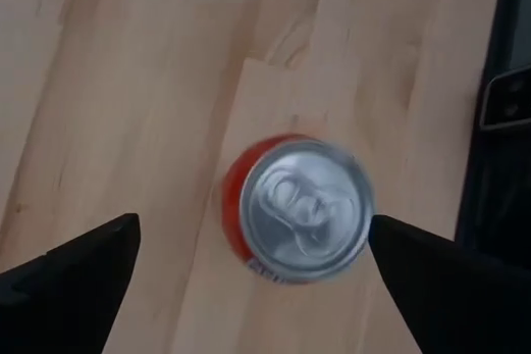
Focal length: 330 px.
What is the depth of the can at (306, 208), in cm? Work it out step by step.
Actual size ≈ 6.1 cm
Endpoints: (222, 208), (374, 208)
Size in pixels = 374 - 222 = 152 px
Depth = focal length · actual size / size in pixels = 330 · 6.1 / 152 = 13.2 cm
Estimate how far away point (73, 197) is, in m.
0.24
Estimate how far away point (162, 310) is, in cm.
23.8
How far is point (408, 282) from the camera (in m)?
0.09
